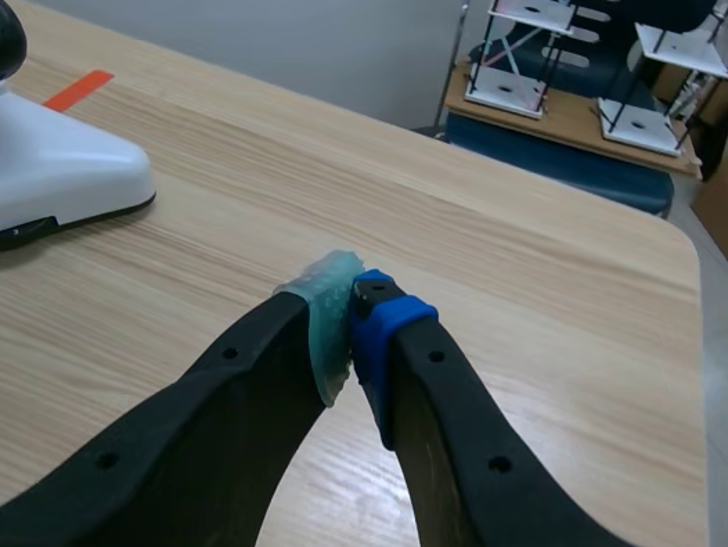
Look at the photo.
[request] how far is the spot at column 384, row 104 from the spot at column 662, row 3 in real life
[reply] 26.8 inches.
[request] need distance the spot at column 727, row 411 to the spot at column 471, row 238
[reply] 40.8 inches.
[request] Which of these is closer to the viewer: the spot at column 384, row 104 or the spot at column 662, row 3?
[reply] The spot at column 662, row 3.
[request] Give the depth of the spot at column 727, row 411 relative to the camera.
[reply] 43.3 inches.
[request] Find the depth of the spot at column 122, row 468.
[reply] 2.6 inches.
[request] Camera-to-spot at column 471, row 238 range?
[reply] 16.1 inches.
